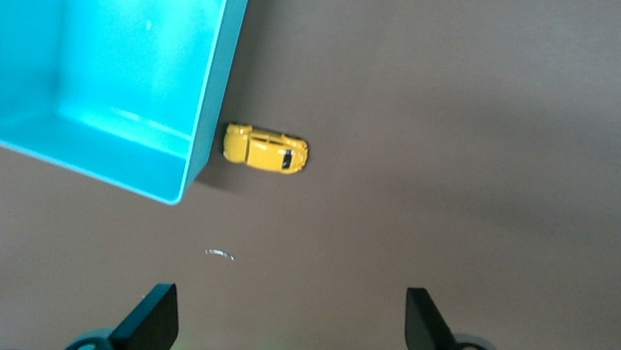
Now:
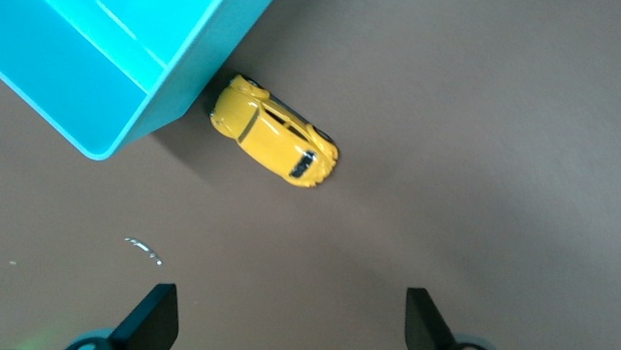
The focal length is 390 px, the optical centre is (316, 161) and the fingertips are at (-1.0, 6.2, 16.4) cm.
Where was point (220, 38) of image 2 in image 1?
[212, 104]
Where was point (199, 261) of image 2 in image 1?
[256, 247]
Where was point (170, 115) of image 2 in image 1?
[202, 164]
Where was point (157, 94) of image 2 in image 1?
[191, 156]
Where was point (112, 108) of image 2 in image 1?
[170, 174]
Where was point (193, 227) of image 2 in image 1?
[243, 226]
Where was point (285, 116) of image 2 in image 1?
[266, 136]
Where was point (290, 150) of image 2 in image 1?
[276, 154]
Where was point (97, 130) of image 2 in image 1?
[167, 188]
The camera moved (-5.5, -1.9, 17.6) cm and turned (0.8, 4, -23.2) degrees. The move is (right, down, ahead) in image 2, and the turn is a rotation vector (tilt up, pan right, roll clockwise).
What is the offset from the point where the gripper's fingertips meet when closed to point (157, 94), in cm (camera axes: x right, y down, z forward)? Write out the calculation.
Match in image 1: (191, 156)
Lens distortion: small
Corrected for the turn = (191, 156) rotated by (-0.8, -4, 23.2) degrees = (173, 106)
Disparity in x = 173 - 157 = 16 px
Pixels from centre = 173 - 316 = -143 px
Depth = (focal length * move right - pixels from centre * move ahead) / disparity = (390 * (-5.5) - (-143) * 17.6) / 16 = (-2145 - (-2516.8)) / 16 = 371.8 / 16 = 23.2 cm
Right of the camera = (x - centre x) * depth / focal length = (157 - 316) * 23.2 / 390 = -9.5 cm
Down from the camera = (y - centre y) * depth / focal length = (94 - 161) * 23.2 / 390 = -4.0 cm
From the fingertips = (right, down, depth) - fingertips = (-9.5, -4.0, 23.2) - (-1.0, 6.2, 16.4) = (-8.5, -10.2, 6.8) cm
Would closing now pinch that exact spot? no
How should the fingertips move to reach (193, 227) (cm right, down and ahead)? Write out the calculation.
Match in image 1: (243, 226)
Lens distortion: small
Corrected for the turn = (243, 226) rotated by (-0.8, -4, 23.2) degrees = (194, 192)
Disparity in y = 192 - 227 = -35 px
Pixels from centre = 192 - 161 = 31 px
Depth = (focal length * move down - pixels from centre * move ahead) / disparity = (390 * (-1.9) - 31 * 17.6) / (-35) = (-741 - 545.6) / (-35) = -1286.6 / (-35) = 36.8 cm
Right of the camera = (x - centre x) * depth / focal length = (193 - 316) * 36.8 / 390 = -11.6 cm
Down from the camera = (y - centre y) * depth / focal length = (227 - 161) * 36.8 / 390 = 6.2 cm
From the fingertips = (right, down, depth) - fingertips = (-11.6, 6.2, 36.8) - (-1.0, 6.2, 16.4) = (-10.6, 0.0, 20.4) cm
Would closing now pinch that exact spot? no
